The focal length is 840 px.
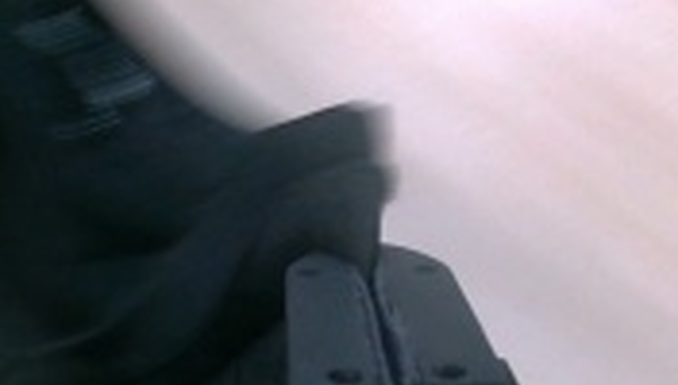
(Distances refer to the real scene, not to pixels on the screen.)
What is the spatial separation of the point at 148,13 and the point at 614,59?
0.159m

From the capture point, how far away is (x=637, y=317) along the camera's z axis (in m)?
0.233

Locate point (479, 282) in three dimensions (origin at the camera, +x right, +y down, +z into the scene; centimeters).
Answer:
(4.0, 2.6, 24.1)

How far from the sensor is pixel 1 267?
22.4cm

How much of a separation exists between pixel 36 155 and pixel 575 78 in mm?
165

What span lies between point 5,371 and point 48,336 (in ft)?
0.047

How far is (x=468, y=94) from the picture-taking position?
27.3 cm

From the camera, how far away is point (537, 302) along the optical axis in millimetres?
238

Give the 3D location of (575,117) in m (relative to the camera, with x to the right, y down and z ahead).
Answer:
(0.072, -0.023, 0.266)

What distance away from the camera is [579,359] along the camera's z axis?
0.229m

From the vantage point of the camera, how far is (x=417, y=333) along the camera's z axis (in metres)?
0.089

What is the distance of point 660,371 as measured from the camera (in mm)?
225

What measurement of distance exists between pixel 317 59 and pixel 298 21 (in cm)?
1.8

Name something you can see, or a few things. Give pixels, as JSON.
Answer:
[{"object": "small label", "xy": [86, 75]}]

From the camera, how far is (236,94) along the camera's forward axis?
0.282 m
